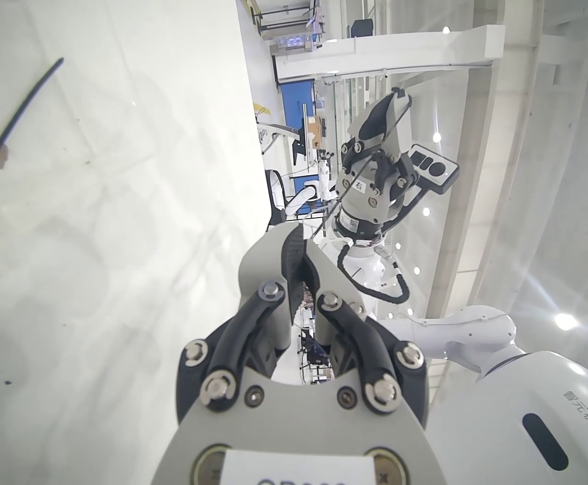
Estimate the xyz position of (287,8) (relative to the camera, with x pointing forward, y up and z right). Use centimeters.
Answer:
(344.3, 395.4, -18.7)

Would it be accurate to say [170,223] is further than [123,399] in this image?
Yes

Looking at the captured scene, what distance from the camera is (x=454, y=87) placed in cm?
373.3

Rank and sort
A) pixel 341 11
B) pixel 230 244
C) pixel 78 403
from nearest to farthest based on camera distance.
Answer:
pixel 78 403 → pixel 230 244 → pixel 341 11

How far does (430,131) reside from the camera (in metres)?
4.394

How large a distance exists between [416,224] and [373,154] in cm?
589.5

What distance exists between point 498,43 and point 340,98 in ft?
10.414

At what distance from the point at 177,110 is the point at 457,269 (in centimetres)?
526.7

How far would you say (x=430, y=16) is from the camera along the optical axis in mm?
3463

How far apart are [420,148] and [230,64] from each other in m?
0.384

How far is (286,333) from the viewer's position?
0.316 feet

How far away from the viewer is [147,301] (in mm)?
161

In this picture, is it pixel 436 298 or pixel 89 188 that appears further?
pixel 436 298

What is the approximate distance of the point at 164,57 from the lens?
0.201m

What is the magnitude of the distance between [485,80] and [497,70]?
0.533 meters

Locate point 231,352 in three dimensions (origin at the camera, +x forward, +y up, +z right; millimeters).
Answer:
(68, -35, -21)

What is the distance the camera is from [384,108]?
0.549ft

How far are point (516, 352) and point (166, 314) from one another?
598 mm

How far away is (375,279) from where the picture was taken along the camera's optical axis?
0.311 metres

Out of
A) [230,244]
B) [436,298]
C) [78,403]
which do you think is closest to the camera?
[78,403]

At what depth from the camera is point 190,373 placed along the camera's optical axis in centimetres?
6.6

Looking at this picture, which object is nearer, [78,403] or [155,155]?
[78,403]

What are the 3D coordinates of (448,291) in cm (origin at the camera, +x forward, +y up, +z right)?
(467.0, -106.9, 324.9)
